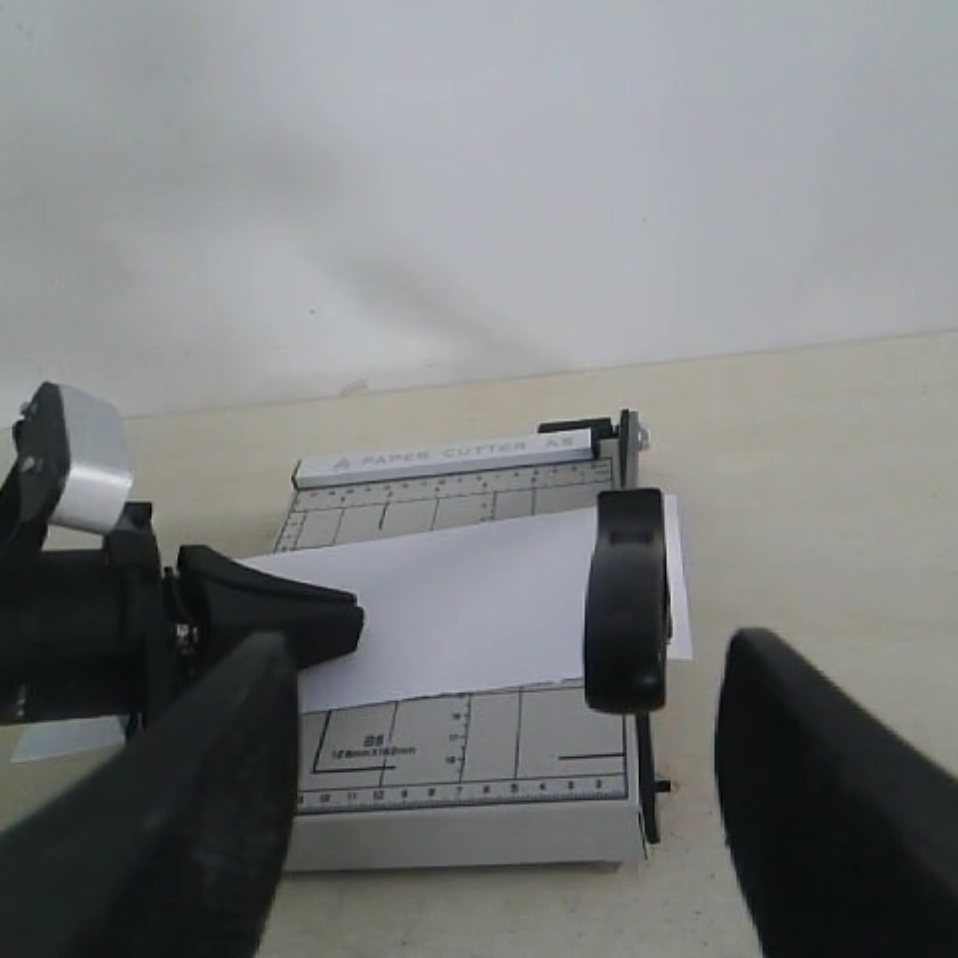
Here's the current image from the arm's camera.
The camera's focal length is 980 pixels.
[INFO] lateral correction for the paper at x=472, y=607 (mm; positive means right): -14
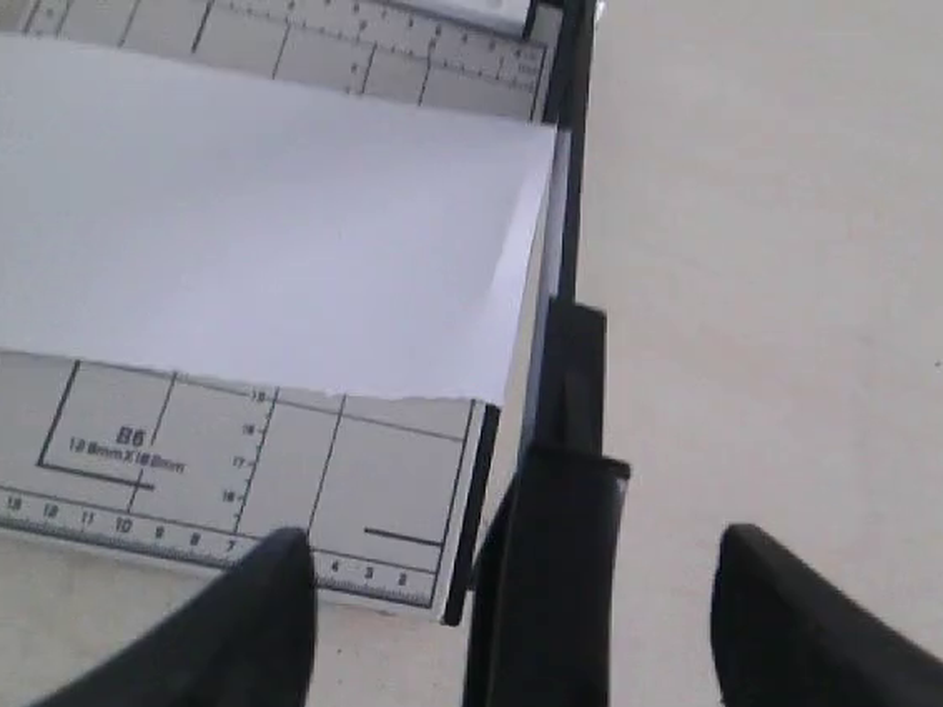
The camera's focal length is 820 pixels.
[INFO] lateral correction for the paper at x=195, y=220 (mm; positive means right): -102
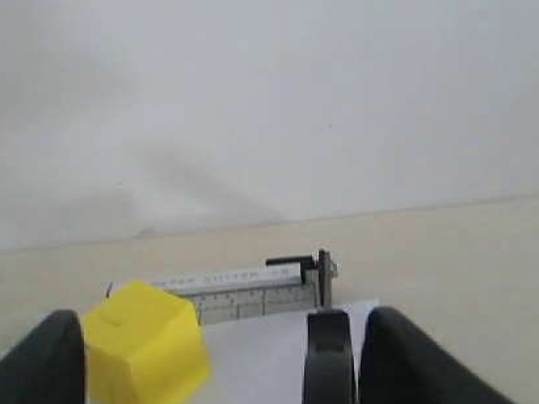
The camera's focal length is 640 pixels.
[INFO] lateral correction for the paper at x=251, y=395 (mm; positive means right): +20
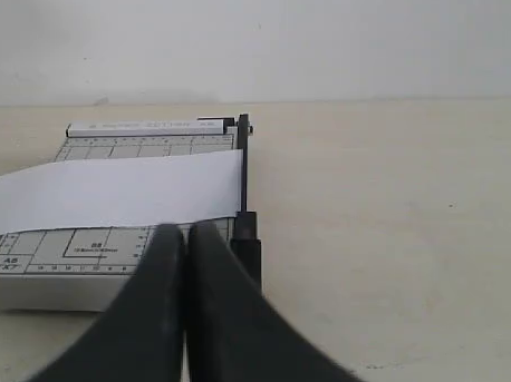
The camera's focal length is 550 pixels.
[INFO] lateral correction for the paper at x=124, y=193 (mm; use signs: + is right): -50
